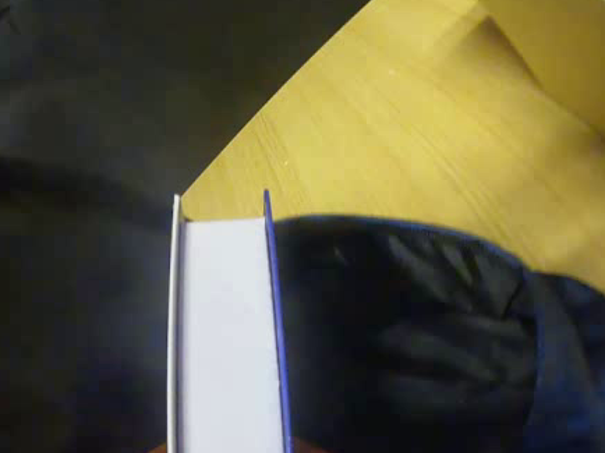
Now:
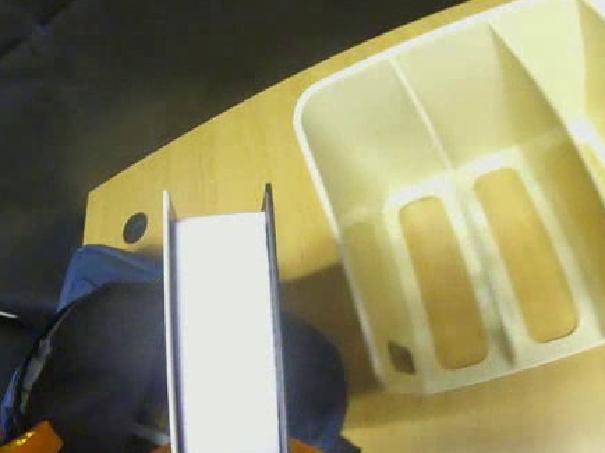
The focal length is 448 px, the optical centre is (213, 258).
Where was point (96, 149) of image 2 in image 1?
[133, 172]
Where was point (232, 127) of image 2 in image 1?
[295, 98]
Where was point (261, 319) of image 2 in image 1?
moved
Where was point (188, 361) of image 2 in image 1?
moved
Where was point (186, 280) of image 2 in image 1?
moved
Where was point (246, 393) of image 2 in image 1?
moved
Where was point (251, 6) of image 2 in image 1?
out of view
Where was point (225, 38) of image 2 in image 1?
out of view
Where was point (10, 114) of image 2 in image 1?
[10, 132]
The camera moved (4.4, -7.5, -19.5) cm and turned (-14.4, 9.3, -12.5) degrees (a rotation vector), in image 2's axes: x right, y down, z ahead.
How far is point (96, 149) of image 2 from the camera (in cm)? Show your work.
Same point in image 1: (133, 172)
Lens distortion: too large to triangulate
Depth by eye ≈ 63.7 cm
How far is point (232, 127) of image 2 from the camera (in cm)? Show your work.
Same point in image 1: (295, 98)
Lens distortion: too large to triangulate
Depth by eye ≈ 58.2 cm
